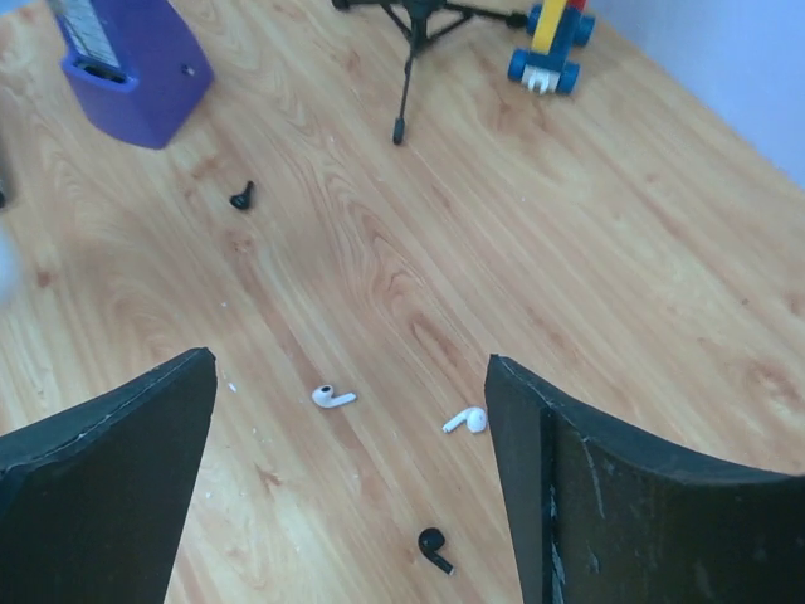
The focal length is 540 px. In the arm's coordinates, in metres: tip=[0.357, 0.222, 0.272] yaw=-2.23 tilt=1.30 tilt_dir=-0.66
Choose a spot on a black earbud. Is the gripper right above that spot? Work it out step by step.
Black earbud: pixel (432, 540)
Going straight down, the gripper lands at: (372, 473)
Gap right in the picture ≈ 0.039 m
Gap up in the picture ≈ -0.044 m
Picture right, in the arm's axes = (cos(yaw), sin(yaw)) = (cos(-2.23), sin(-2.23)) = (-0.612, -0.790)
Picture up, in the arm's axes = (-sin(yaw), cos(yaw)) = (0.790, -0.612)
Move = gap right * picture right + gap up * picture up = 0.039 * (-0.612, -0.790) + (-0.044) * (0.790, -0.612) = (-0.059, -0.004) m
Goal = tip + move = (0.357, 0.222) + (-0.059, -0.004) = (0.298, 0.218) m
Length of the move = sqrt((-0.059)^2 + (-0.004)^2) = 0.059 m
Lined up (within 0.02 m)? 0.059 >= 0.02, so no
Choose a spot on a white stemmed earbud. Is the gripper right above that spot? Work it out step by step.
White stemmed earbud: pixel (473, 415)
Going straight down, the gripper lands at: (372, 473)
Gap right in the picture ≈ 0.073 m
Gap up in the picture ≈ 0.038 m
Picture right, in the arm's axes = (cos(yaw), sin(yaw)) = (cos(-2.23), sin(-2.23)) = (-0.612, -0.790)
Picture up, in the arm's axes = (-sin(yaw), cos(yaw)) = (0.790, -0.612)
Move = gap right * picture right + gap up * picture up = 0.073 * (-0.612, -0.790) + 0.038 * (0.790, -0.612) = (-0.015, -0.081) m
Goal = tip + move = (0.357, 0.222) + (-0.015, -0.081) = (0.342, 0.141) m
Length of the move = sqrt((-0.015)^2 + (-0.081)^2) = 0.082 m
Lined up (within 0.02 m)? 0.082 >= 0.02, so no
